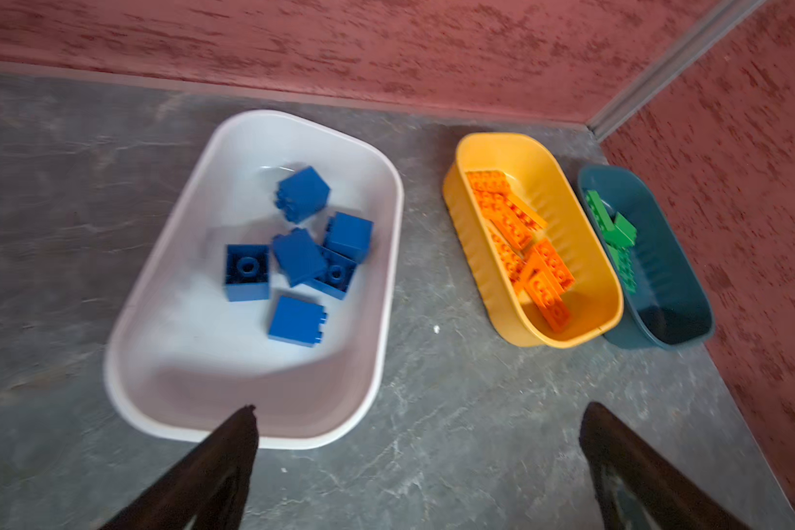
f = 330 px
Operator: Suppose the yellow-orange tub at (x=527, y=163) gets flicked horizontally so it crosses the whole picture before leaving. Does it go left or right?
Robot: left
Operator: Which of the image's two halves, left or right, should you print if you want the part of the white tub at (x=184, y=350) out of the print?
Robot: right
